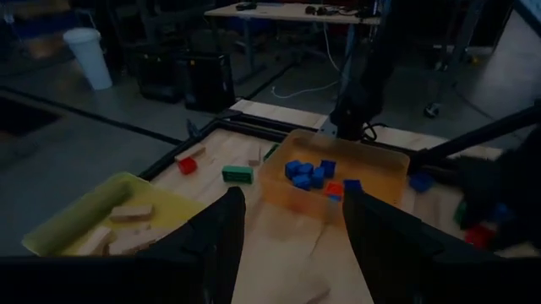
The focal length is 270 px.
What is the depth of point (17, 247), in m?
1.496
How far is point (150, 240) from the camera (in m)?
0.432
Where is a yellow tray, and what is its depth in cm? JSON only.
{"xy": [61, 235], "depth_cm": 46.0}
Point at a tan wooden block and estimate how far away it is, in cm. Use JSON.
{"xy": [124, 214], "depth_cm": 51.1}
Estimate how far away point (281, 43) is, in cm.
422.3
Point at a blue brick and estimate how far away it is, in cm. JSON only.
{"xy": [330, 165], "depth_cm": 58.8}
